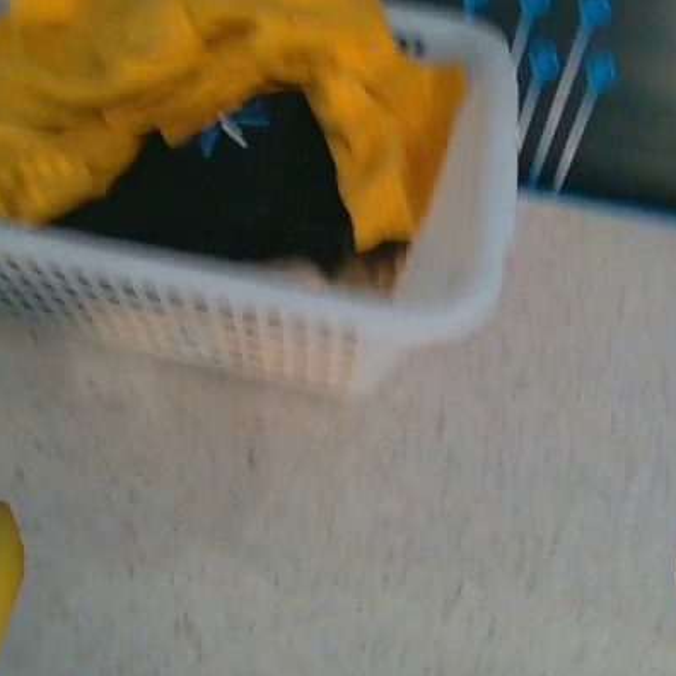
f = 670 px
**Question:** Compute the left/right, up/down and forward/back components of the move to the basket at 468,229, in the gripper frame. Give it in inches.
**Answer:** right 2.0; down 1.3; forward 8.0

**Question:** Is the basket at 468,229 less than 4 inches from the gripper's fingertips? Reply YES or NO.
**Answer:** NO.

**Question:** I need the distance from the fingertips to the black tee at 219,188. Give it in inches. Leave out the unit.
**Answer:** 9.9

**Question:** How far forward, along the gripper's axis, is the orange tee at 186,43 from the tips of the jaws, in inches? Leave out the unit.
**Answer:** 11.5

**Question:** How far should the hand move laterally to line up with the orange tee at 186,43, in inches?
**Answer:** left 3.3

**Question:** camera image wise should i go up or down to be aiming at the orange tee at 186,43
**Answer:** up

